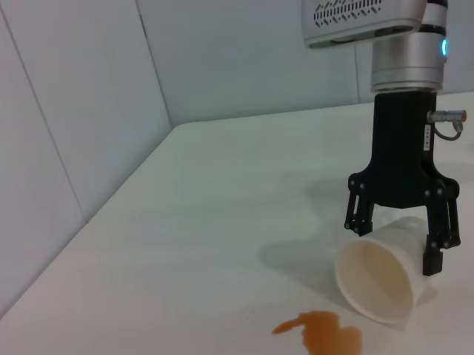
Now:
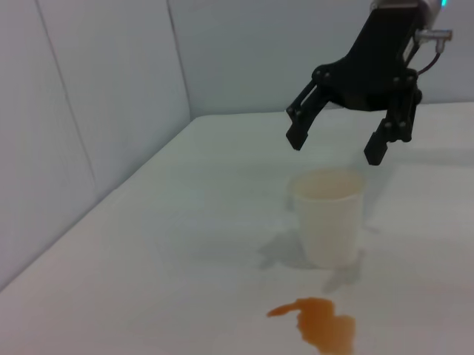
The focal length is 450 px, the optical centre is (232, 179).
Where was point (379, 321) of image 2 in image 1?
[385, 331]
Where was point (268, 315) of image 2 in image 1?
[272, 333]
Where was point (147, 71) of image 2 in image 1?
[124, 81]
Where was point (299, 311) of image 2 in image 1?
[303, 327]
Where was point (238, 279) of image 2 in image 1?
[237, 297]
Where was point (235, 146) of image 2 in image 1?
[219, 152]
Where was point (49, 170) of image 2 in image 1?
[31, 195]
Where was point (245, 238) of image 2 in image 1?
[240, 251]
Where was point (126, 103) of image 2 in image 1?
[104, 116]
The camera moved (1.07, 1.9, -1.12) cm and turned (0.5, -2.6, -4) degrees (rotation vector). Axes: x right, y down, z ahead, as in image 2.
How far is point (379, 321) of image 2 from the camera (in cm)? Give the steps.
Same point in image 1: (385, 331)
Lens distortion: small
With the camera's turn undone = (385, 331) rotated by (-0.5, 2.6, 4) degrees = (397, 349)
Shift in y = 349 − 321 = 28 px
Pixels from centre = 349 − 179 = 170 px
Depth = (focal length × move down − pixels from centre × move ahead) ÷ shift = (450 × 1.9 − 170 × (-1.12)) ÷ 28 = (855 − (-190.4)) ÷ 28 = 1045.4 ÷ 28 = 37.3 cm
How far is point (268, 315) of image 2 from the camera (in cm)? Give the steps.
Same point in image 1: (272, 333)
Lens distortion: small
With the camera's turn undone = (272, 333) rotated by (-0.5, 2.6, 4) degrees = (282, 341)
Shift in y = 341 − 315 = 26 px
Pixels from centre = 341 − 179 = 162 px
Depth = (focal length × move down − pixels from centre × move ahead) ÷ shift = (450 × 1.9 − 162 × (-1.12)) ÷ 26 = (855 − (-181.44)) ÷ 26 = 1036.44 ÷ 26 = 39.9 cm
